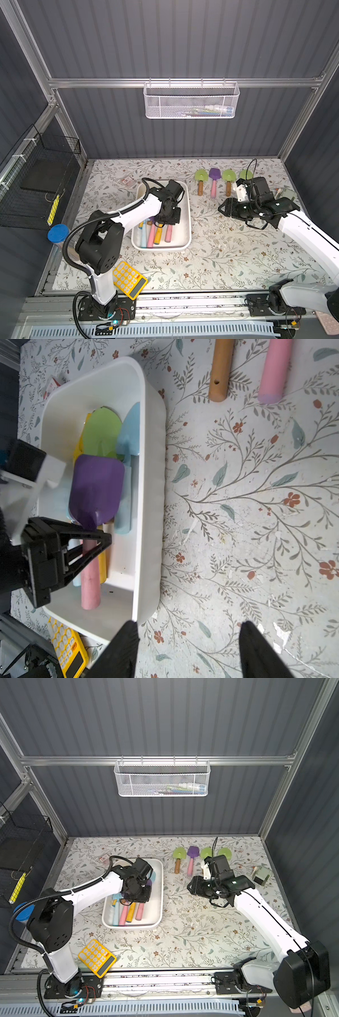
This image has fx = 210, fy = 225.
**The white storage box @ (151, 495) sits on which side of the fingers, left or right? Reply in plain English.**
It's left for the white storage box @ (151, 495).

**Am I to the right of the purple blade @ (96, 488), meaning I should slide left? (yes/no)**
yes

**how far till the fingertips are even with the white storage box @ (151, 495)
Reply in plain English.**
18.2 centimeters forward.

